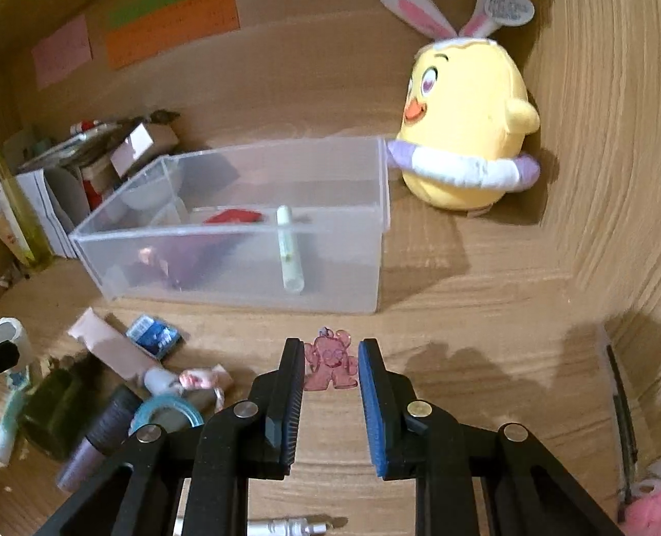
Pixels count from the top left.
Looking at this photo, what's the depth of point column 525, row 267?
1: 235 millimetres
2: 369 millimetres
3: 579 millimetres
1
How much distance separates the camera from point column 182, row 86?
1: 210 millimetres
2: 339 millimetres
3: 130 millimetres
2
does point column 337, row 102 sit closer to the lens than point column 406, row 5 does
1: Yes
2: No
2
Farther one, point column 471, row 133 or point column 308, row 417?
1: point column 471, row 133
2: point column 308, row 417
1
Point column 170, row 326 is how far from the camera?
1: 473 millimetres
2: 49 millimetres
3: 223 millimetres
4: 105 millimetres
3
